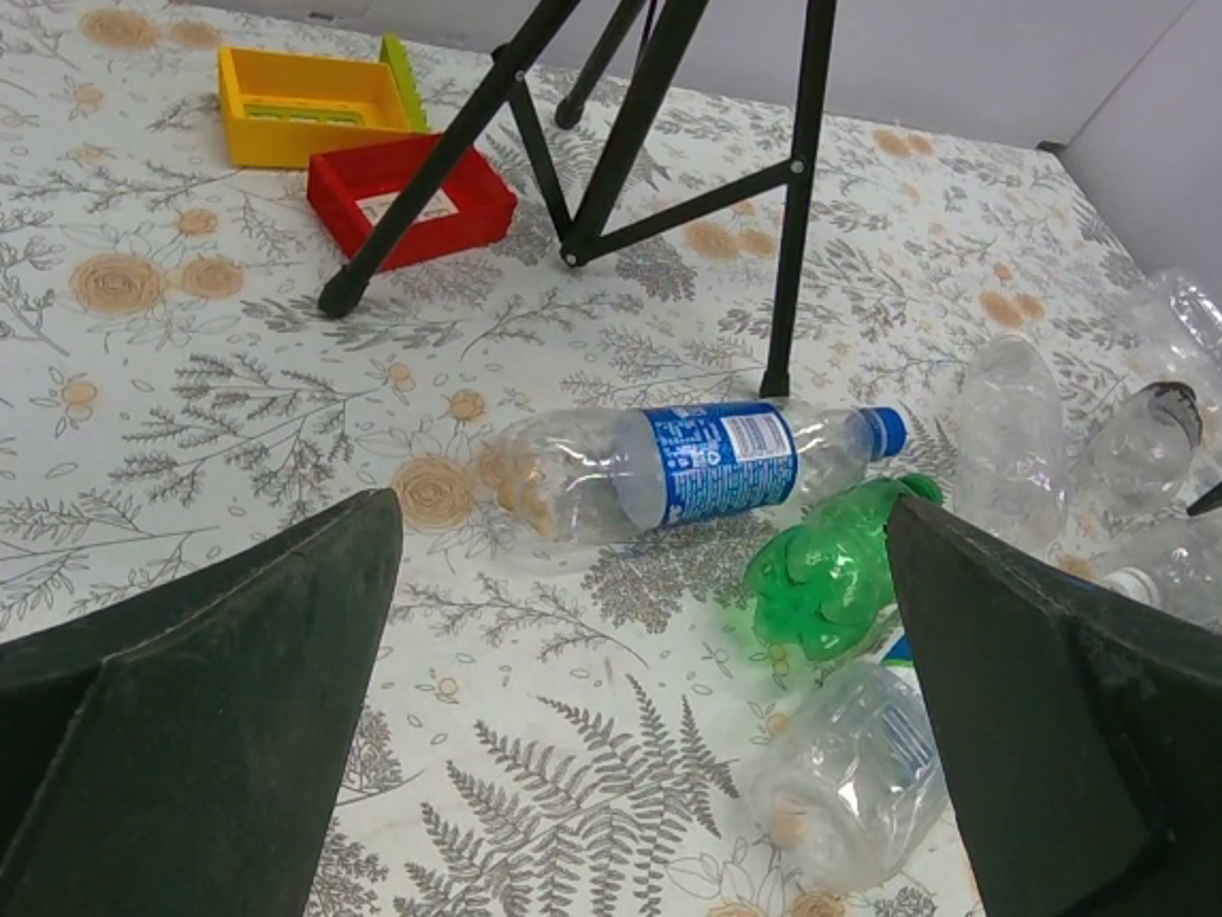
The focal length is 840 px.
For the labelled bottle at (591, 474) to end up at the blue cap at (886, 425), does it shift right or left?
Answer:
right
Is the width of the labelled bottle at (591, 474) greater than 10 centimetres? Write 1 for yes and 0 for no.
Answer:
0
To put the labelled bottle at (591, 474) where the green bottle at (819, 576) is, should it go right or left in the photo?
Answer:
right
Assuming the green bottle at (819, 576) stays put, should the blue cap at (886, 425) be carried down or up in the picture to reach it?
Answer:
down
